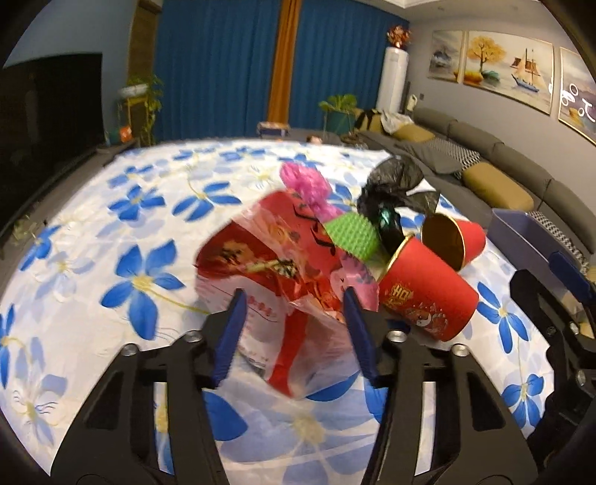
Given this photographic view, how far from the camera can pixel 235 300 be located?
104 mm

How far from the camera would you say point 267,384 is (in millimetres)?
127

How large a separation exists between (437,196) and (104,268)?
37.5cm

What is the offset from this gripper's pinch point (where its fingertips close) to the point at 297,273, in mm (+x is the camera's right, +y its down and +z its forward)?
(2, -13, 8)

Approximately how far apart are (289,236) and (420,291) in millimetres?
104

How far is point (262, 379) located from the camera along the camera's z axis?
129 millimetres

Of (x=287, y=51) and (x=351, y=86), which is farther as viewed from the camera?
(x=351, y=86)

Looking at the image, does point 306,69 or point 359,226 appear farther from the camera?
point 306,69

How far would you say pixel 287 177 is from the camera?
0.261 meters

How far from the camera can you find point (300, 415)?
112 millimetres

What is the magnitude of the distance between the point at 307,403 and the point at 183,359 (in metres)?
0.099

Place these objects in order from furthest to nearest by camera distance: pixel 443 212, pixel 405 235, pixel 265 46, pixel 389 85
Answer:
pixel 389 85, pixel 265 46, pixel 443 212, pixel 405 235

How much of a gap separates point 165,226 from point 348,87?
3.444 metres

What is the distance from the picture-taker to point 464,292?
5.46 inches

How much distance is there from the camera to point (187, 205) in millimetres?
283

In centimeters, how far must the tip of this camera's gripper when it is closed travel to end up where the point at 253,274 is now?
3.2

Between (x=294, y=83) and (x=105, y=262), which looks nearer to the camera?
(x=105, y=262)

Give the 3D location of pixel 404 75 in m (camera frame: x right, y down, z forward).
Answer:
(1.597, -2.349, 2.395)

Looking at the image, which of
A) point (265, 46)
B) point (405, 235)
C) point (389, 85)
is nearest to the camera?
point (405, 235)

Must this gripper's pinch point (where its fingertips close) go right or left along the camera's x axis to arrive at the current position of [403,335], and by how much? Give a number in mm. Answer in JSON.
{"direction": "right", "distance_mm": 42}

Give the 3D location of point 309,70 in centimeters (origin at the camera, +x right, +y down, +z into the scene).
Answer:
(20.3, -231.5, 253.5)

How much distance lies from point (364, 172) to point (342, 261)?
36.8 cm

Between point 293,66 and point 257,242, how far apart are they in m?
3.305

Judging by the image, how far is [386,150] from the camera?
1891mm

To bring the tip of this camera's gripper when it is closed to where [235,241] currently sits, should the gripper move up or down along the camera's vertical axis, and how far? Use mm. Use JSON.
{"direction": "up", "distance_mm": 32}

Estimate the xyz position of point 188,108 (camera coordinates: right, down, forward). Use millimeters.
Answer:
(-1506, -1810, 2568)

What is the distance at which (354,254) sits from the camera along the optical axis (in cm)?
20.0
